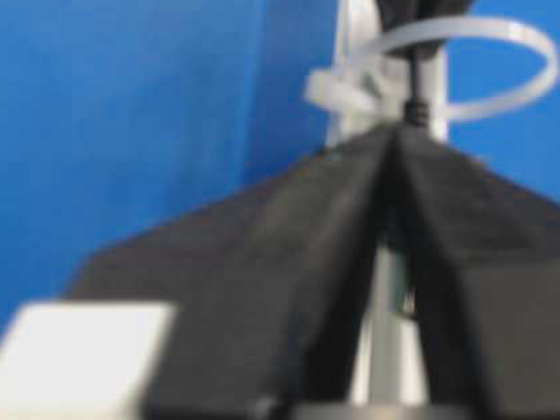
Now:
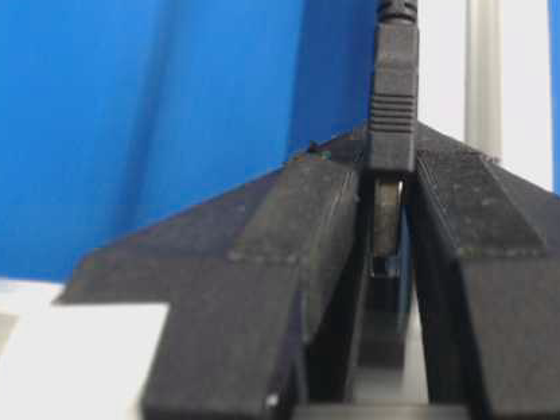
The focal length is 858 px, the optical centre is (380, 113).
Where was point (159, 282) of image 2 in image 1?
on the gripper
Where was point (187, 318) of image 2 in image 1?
on the gripper
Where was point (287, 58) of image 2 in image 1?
hidden
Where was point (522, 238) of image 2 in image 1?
on the gripper
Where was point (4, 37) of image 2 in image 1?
out of view
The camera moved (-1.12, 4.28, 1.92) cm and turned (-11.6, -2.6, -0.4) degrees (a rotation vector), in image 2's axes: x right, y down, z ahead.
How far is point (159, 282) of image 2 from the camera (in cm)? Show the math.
Match in image 1: it moves with the camera, so can't triangulate
Depth by eye: about 7.2 cm
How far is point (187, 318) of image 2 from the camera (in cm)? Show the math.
Match in image 1: it moves with the camera, so can't triangulate
Depth by eye: about 6.8 cm
